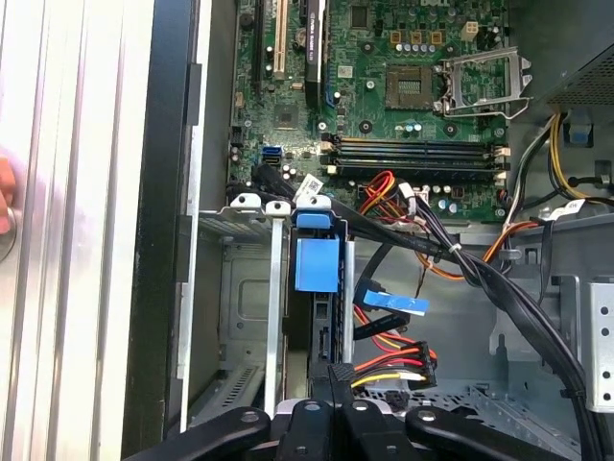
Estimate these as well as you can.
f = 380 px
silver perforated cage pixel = column 245, row 289
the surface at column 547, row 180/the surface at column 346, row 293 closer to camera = The surface at column 346, row 293
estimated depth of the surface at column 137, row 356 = 17 cm
